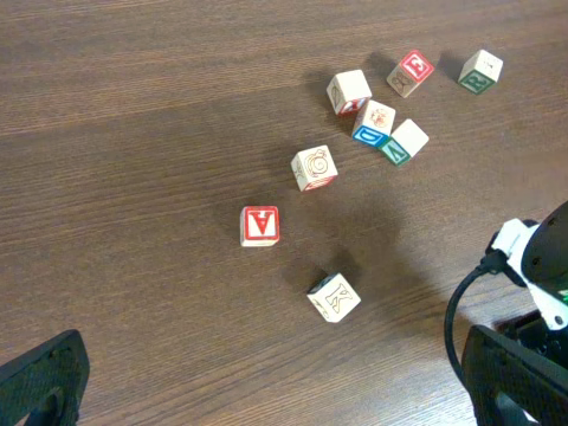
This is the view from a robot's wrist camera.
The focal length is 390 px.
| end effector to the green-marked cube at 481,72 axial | 38 centimetres |
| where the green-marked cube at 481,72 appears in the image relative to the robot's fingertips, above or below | above |
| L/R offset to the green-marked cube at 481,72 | right 22 centimetres |
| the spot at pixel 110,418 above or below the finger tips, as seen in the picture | below |
